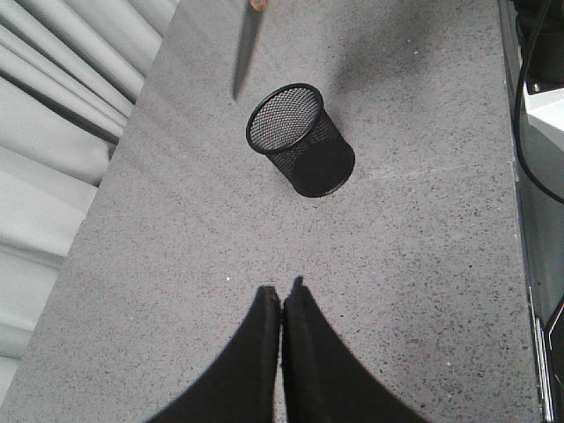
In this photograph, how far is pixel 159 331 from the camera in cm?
50.5

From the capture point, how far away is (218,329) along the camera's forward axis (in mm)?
465

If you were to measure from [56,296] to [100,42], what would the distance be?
1.434ft

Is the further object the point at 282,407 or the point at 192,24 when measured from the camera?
the point at 192,24

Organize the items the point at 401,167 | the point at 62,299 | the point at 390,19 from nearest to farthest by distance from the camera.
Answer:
the point at 401,167 → the point at 390,19 → the point at 62,299

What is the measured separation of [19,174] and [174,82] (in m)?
0.302

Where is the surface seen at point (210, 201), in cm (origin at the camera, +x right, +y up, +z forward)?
(-9.7, -1.0, 57.9)

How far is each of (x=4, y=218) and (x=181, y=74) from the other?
373 millimetres

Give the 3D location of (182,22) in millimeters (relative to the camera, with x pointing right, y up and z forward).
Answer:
(-206, 355, 906)

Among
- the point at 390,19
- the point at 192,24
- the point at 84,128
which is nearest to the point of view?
the point at 390,19

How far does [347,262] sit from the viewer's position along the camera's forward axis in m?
0.426

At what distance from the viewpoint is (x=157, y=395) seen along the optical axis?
0.461m

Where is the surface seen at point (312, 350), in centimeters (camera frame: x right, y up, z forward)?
(0.6, -2.9, 8.1)

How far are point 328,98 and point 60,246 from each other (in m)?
0.473

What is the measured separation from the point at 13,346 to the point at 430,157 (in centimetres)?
61.2

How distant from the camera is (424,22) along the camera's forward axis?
54.6 centimetres

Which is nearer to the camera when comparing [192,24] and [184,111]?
[184,111]

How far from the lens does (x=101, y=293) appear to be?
59.1 cm

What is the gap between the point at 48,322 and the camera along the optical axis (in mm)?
615

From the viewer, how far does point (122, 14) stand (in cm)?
83.3

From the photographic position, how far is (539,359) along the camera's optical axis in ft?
1.007

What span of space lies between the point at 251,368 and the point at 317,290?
0.361 metres
